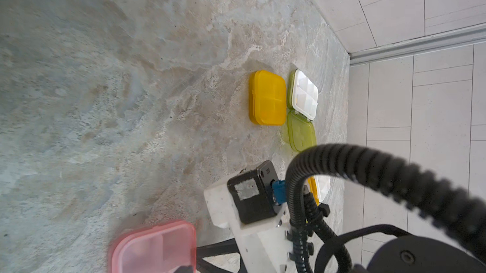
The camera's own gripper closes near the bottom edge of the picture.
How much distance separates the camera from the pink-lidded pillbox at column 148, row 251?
I'd say 191 millimeters.

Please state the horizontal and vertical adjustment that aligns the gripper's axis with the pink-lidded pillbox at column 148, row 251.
Shift 107 millimeters left and 73 millimeters down.

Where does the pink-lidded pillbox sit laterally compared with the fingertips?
Just about 107 millimeters left.

